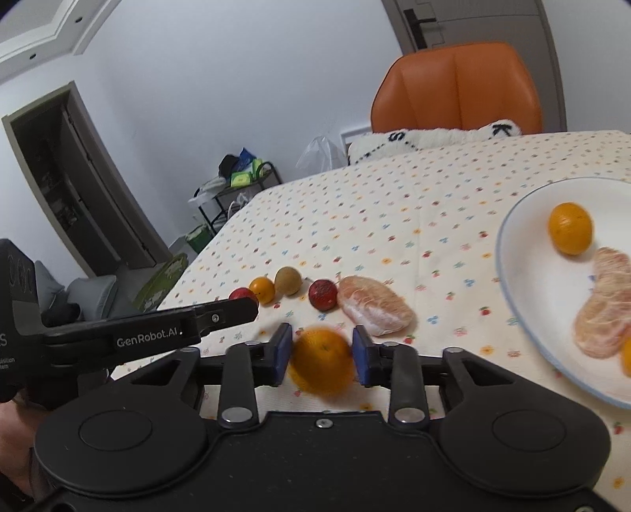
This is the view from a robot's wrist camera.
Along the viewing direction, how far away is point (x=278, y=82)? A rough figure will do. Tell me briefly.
Roughly 1.5 m.
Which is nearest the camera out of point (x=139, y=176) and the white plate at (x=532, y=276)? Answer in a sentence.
That's the white plate at (x=532, y=276).
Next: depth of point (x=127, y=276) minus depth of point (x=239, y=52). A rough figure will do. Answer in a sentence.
Depth difference is 1.4 m.
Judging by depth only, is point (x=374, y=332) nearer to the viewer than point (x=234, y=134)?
Yes.
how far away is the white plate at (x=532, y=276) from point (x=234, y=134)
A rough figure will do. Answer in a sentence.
My estimate is 2.0 m.
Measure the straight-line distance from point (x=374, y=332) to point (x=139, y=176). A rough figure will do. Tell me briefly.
Roughly 2.8 m.
